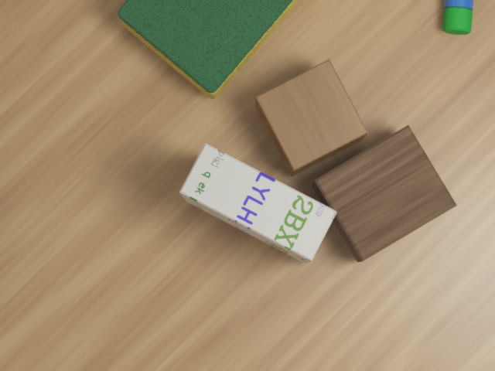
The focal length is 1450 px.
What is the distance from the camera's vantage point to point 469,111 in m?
0.810

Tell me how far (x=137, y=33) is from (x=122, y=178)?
3.23 inches

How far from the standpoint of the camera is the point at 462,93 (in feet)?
2.661

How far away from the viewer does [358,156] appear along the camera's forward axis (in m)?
0.768

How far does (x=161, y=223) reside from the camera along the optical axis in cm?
80.7

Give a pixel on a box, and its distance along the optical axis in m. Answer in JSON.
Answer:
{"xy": [257, 204], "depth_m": 0.722}

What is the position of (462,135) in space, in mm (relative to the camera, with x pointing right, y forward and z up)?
(121, 809, 28)

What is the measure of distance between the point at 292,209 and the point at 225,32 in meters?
0.117

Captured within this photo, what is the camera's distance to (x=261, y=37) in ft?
2.571

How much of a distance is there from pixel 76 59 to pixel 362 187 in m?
0.179

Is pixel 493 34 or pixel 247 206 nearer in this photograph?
pixel 247 206

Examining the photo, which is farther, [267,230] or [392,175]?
[392,175]

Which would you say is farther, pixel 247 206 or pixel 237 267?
pixel 237 267

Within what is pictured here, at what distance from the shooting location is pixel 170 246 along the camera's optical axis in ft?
2.643

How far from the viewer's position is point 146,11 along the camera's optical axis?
0.783 m

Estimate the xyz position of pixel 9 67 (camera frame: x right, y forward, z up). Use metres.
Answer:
(-0.134, 0.813, 0.066)

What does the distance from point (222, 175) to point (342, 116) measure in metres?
0.083

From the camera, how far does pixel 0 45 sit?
2.669 feet
